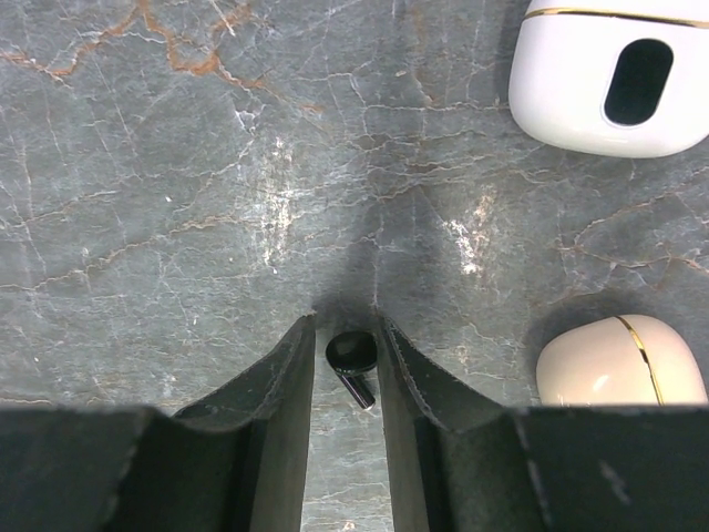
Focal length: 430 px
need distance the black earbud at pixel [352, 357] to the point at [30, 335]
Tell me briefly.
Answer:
roughly 13.0 cm
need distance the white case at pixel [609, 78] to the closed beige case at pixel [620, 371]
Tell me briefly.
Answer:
roughly 8.0 cm
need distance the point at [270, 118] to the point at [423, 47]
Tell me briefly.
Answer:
roughly 5.1 cm
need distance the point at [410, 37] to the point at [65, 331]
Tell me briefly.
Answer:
roughly 16.4 cm
